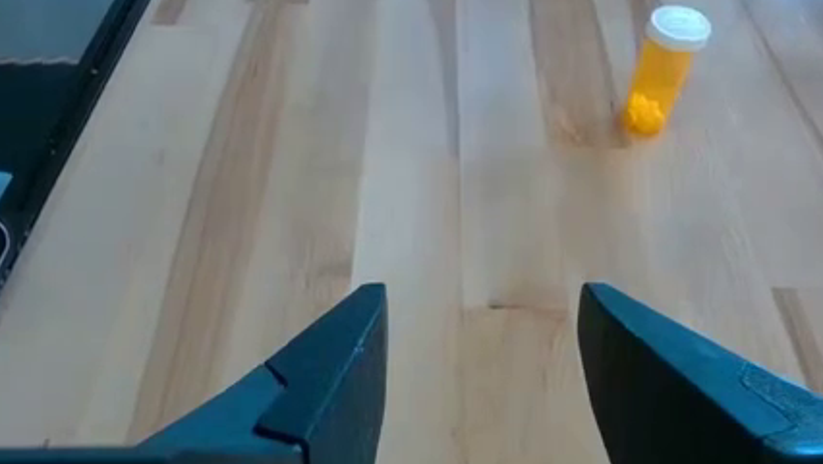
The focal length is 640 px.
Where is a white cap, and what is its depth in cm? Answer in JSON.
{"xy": [681, 26], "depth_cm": 27.8}
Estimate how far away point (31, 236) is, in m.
0.267
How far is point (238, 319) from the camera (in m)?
0.246
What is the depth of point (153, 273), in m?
0.257
